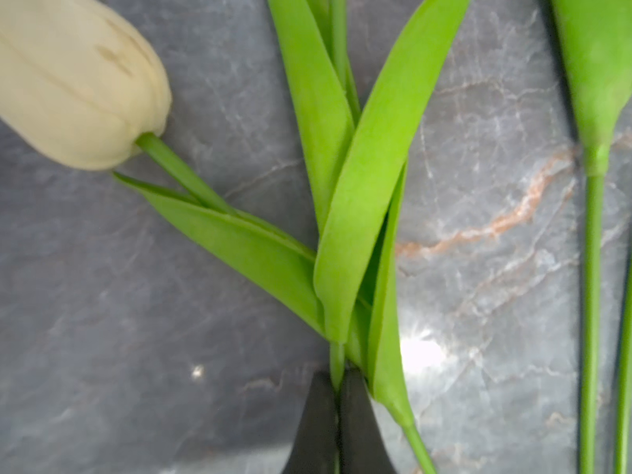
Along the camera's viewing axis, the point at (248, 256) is 8.3 cm out.
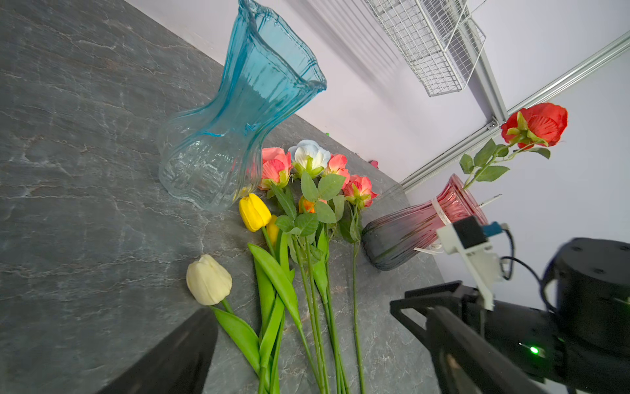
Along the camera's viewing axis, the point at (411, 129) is 73.7 cm out.
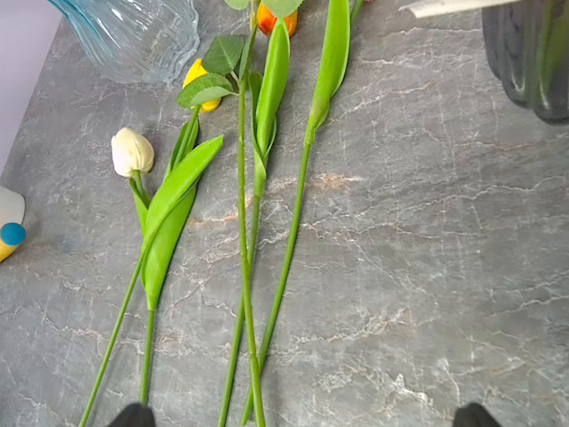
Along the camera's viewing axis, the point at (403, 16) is 27.9 cm out.
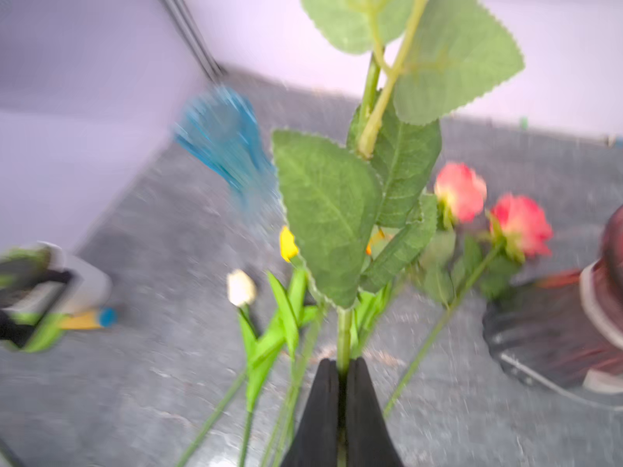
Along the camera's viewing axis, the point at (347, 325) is 8.6 cm out.
